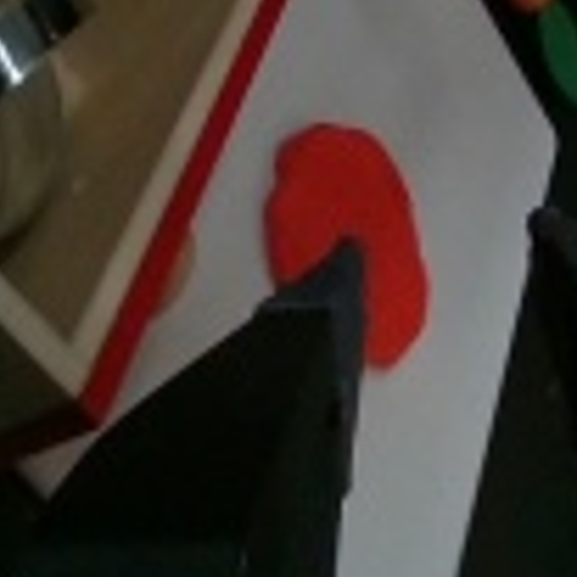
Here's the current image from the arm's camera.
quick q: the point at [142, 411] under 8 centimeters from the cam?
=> no
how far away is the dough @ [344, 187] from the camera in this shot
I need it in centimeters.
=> 37.4 centimeters
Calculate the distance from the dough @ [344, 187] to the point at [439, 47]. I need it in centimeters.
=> 12.1 centimeters
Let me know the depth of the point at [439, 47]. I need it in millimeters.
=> 459 millimeters
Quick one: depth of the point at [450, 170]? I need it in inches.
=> 17.4 inches
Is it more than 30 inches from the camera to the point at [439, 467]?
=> no
